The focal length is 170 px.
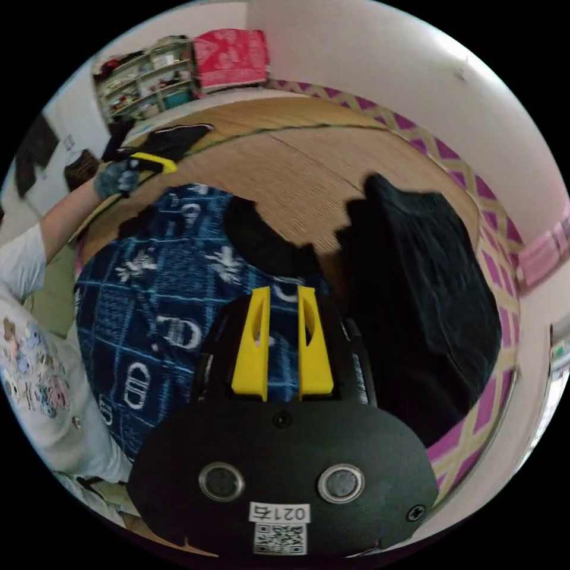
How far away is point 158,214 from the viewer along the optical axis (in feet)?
0.989

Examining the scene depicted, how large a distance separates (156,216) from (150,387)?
354 mm

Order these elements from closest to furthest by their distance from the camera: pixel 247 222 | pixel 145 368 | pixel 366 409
pixel 366 409 → pixel 145 368 → pixel 247 222

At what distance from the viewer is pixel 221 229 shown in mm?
294

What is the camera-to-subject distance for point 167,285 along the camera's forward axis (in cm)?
24.8

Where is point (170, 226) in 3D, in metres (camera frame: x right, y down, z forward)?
(-0.246, -0.134, 0.292)

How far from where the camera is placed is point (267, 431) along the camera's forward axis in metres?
0.041

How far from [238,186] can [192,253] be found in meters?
0.230

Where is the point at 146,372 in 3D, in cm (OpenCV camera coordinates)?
(-22.4, 13.3, 19.3)

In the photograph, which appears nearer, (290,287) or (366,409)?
(366,409)

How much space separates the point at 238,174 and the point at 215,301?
0.372m

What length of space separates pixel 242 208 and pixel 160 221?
7.60 inches

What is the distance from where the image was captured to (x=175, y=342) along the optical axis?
0.215 metres

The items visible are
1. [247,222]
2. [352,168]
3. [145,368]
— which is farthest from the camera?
[352,168]

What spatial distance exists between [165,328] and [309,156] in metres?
0.621

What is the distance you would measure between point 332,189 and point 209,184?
0.334m

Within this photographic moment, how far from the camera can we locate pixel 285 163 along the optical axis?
42.7 cm

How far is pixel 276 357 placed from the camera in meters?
0.213

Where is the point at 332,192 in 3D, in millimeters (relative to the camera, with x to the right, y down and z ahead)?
(124, -260, 397)

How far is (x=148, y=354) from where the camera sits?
206mm

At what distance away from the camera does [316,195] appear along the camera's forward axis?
1.270 ft

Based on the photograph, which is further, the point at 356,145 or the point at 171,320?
the point at 356,145

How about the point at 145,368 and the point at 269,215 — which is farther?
the point at 269,215
